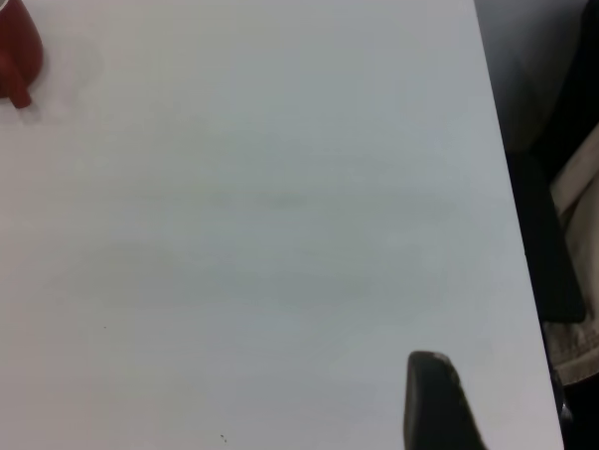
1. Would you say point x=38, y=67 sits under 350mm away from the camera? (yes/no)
No.
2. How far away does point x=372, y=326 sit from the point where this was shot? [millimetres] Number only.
490
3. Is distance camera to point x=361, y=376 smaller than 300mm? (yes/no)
No.
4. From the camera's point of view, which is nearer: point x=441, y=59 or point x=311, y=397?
point x=311, y=397
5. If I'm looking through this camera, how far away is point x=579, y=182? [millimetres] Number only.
867
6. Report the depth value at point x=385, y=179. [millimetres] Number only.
564
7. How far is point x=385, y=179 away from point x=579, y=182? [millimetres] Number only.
438
